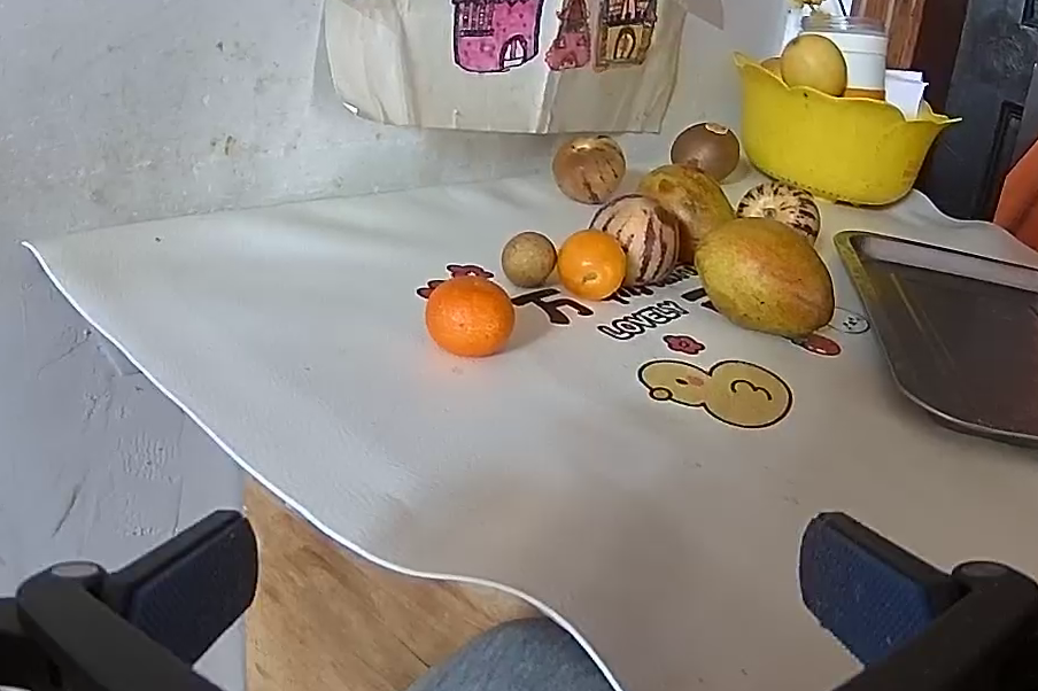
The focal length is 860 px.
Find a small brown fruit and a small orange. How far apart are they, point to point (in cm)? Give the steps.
Small brown fruit: pixel (587, 167), depth ≈ 55.2 cm
Small orange: pixel (465, 311), depth ≈ 31.8 cm
Offset in the image plane ≈ 11.4 cm
Depth offset = 55.2 - 31.8 = 23.4 cm
Total distance = √(offset in the image plane² + depth offset²) = √(11.4² + 23.4²) = 26.0 cm
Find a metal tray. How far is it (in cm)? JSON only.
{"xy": [1008, 352], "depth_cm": 44.6}
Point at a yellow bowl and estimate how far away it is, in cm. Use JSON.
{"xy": [854, 150], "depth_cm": 67.0}
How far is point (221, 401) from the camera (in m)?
0.27
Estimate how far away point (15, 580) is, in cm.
39.4
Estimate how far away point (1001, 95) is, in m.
0.91
